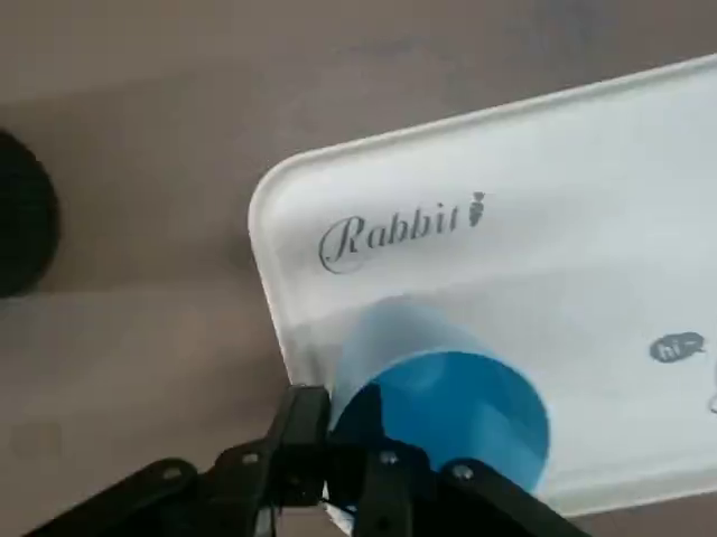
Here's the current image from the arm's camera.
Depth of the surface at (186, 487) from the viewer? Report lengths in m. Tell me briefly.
Measured from the camera, the surface at (186, 487) is 0.092m away.
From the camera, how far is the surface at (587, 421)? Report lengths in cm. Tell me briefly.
The estimated depth of the surface at (587, 421) from the camera is 23.8cm.
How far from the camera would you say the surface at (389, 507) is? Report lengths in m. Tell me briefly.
In this image, the depth of the surface at (389, 507) is roughly 0.084m.
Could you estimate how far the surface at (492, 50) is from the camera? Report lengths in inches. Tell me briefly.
Along the camera's viewing axis, the surface at (492, 50) is 8.0in out.
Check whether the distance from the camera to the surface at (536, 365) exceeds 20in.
No
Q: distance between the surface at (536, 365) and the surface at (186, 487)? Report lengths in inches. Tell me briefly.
The 3D distance between the surface at (536, 365) and the surface at (186, 487) comes to 7.6in.
